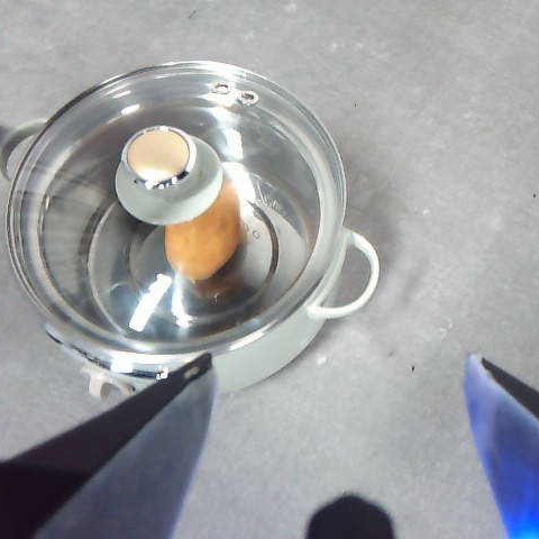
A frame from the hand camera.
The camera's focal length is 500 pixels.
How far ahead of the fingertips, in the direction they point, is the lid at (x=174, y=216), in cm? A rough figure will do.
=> 20 cm
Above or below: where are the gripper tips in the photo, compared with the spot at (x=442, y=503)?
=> above
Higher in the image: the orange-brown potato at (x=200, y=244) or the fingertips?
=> the orange-brown potato at (x=200, y=244)
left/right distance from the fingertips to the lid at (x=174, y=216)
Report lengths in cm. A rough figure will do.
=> 11 cm to the left
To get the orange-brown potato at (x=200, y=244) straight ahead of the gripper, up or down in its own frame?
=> down
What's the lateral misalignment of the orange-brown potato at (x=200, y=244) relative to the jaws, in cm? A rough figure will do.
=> 11 cm to the left
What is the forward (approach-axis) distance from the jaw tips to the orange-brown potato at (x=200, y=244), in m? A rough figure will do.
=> 0.26 m
